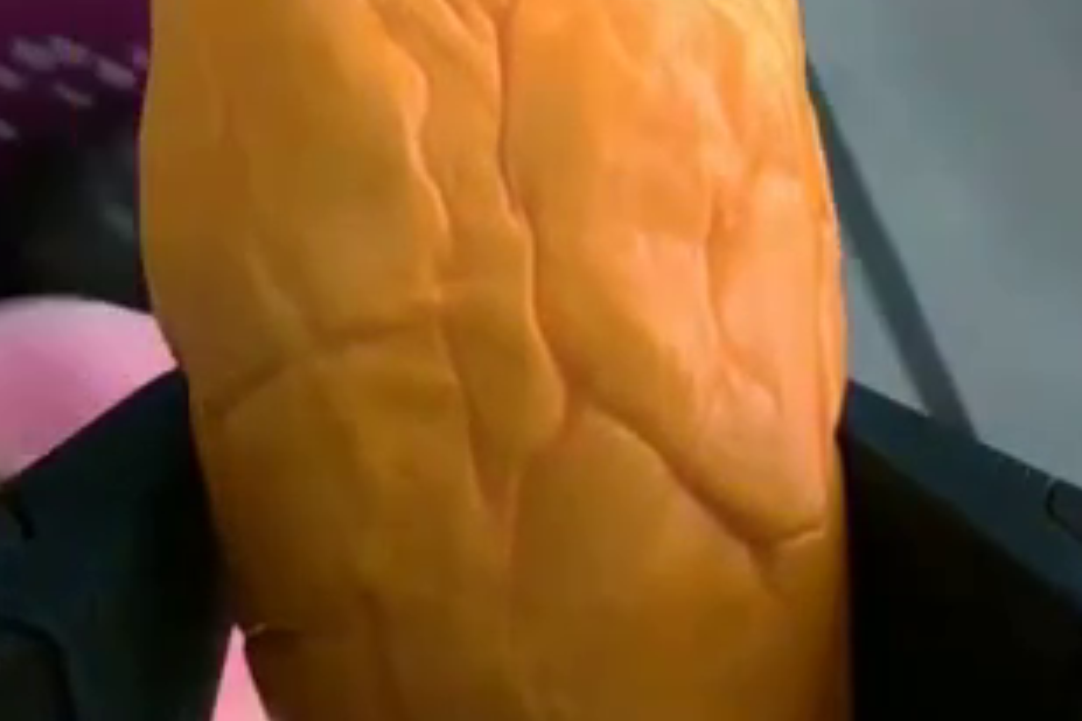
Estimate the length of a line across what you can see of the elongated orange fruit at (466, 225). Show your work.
True size ≈ 5.0 cm
Edges: (144, 233), (830, 217)
Size in pixels = √((830 − 144)² + (233 − 217)²) = 686 px
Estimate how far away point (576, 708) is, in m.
0.072
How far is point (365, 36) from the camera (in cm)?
7.4
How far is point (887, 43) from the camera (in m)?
1.805
